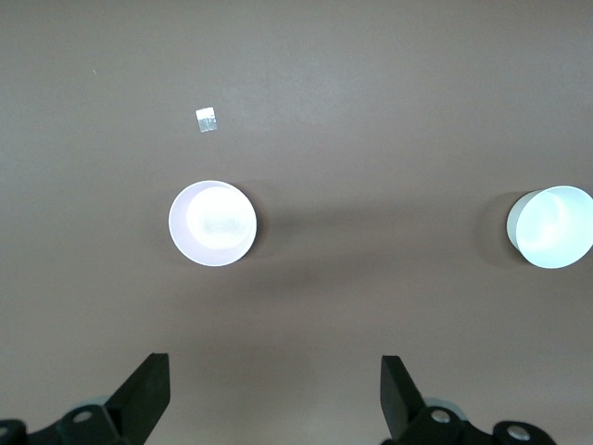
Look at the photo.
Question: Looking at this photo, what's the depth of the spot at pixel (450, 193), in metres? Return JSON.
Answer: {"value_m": 0.525}

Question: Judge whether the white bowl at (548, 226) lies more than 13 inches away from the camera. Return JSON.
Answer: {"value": true}

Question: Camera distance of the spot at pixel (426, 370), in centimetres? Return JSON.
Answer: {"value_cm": 58.9}

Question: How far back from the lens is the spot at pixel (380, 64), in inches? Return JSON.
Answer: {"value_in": 19.0}

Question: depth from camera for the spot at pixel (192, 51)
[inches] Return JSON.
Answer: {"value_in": 18.7}

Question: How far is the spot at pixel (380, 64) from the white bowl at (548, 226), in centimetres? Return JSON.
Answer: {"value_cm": 34.5}

